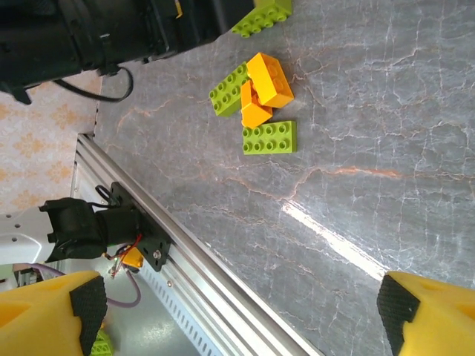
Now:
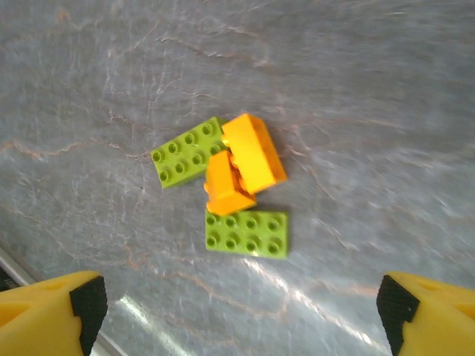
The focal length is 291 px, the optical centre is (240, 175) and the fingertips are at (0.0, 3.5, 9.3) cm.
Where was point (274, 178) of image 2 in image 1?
[277, 93]
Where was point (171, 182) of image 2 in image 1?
[220, 110]
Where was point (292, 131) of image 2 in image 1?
[297, 63]
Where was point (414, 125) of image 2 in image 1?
[376, 41]
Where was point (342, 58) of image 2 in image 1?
[328, 4]
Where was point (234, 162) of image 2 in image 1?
[254, 86]
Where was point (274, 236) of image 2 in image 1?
[283, 137]
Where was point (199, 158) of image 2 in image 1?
[235, 90]
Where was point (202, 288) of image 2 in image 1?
[244, 186]
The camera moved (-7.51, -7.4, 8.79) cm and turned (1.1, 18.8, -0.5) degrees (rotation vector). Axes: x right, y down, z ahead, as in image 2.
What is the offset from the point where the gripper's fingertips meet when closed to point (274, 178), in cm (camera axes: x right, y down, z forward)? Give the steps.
Same point in image 1: (277, 93)
Lens distortion: small
Without the rotation = (277, 93) rotated by (-1.1, -18.8, 0.5) degrees = (181, 98)
Parallax in x = 181 − 274 = -93 px
Pixels from centre = 181 − 240 = -59 px
Depth = (focal length × move right − pixels from centre × move ahead) ÷ parallax = (291 × (-7.51) − (-59) × 8.79) ÷ (-93) = (-2185.41 − (-518.61)) ÷ (-93) = -1666.8 ÷ (-93) = 17.9 cm
Right of the camera = (x − centre x) × depth ÷ focal length = (274 − 240) × 17.9 ÷ 291 = 2.1 cm
Down from the camera = (y − centre y) × depth ÷ focal length = (178 − 175) × 17.9 ÷ 291 = 0.2 cm
Offset = (right, down, depth) − fingertips = (2.1, 0.2, 17.9) − (0.0, 3.5, 9.3) = (2.1, -3.3, 8.6) cm
Would the fingertips close on that exact spot? no
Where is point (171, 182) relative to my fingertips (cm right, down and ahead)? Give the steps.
Same point in image 1: (220, 110)
Lens distortion: small
Without the rotation = (220, 110) rotated by (-1.1, -18.8, 0.5) degrees = (119, 110)
Parallax in y = 110 − 182 = -72 px
Pixels from centre = 110 − 175 = -65 px
Depth = (focal length × move down − pixels from centre × move ahead) ÷ parallax = (291 × (-7.4) − (-65) × 8.79) ÷ (-72) = (-2153.4 − (-571.35)) ÷ (-72) = -1582.05 ÷ (-72) = 22.0 cm
Right of the camera = (x − centre x) × depth ÷ focal length = (171 − 240) × 22.0 ÷ 291 = -5.2 cm
Down from the camera = (y − centre y) × depth ÷ focal length = (182 − 175) × 22.0 ÷ 291 = 0.5 cm
Offset = (right, down, depth) − fingertips = (-5.2, 0.5, 22.0) − (0.0, 3.5, 9.3) = (-5.2, -3.0, 12.7) cm
Would the fingertips close on that exact spot? no
